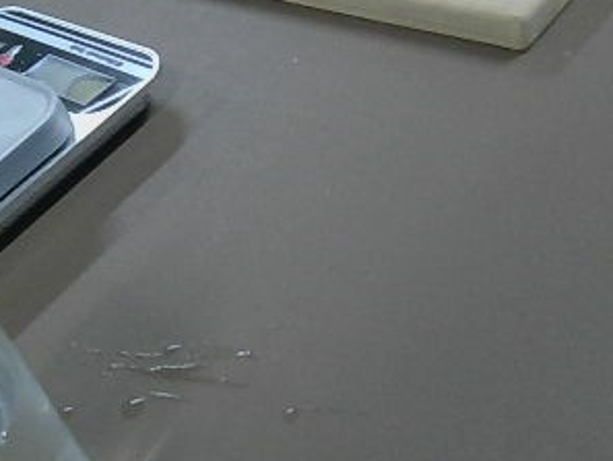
| the point at (471, 236) depth from viewpoint (centimeters) | 35 |
| depth at the point at (467, 129) (centimeters) | 39 |
| the point at (583, 195) compared to the point at (568, 34), nearer | point at (583, 195) |
| measured distance the point at (467, 129) to the point at (568, 34) (centimeters) | 7 |
| the point at (269, 143) camera distance (centimeters) | 41 |
| camera-to-point at (213, 247) distance (centimeters) | 38 |
| viewer distance to the point at (98, 63) (centimeters) | 45 |
